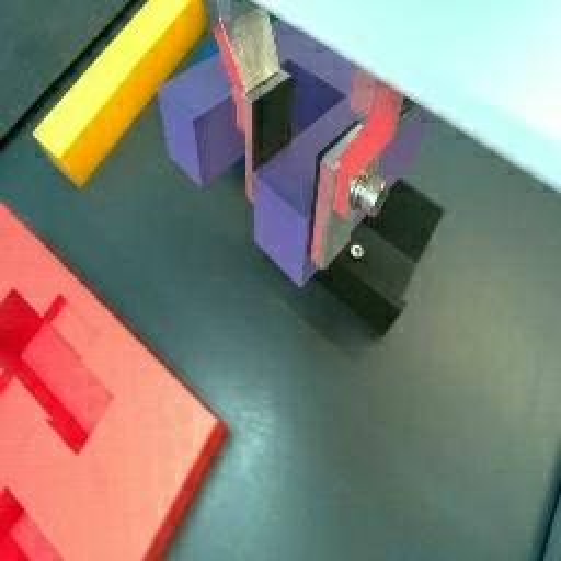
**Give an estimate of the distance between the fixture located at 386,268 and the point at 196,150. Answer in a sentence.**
The point at 196,150 lies at a distance from the fixture located at 386,268 of about 18.9 centimeters.

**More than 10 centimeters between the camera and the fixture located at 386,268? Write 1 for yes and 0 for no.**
1

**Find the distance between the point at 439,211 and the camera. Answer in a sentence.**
The z-distance from the camera to the point at 439,211 is 27.8 centimeters.

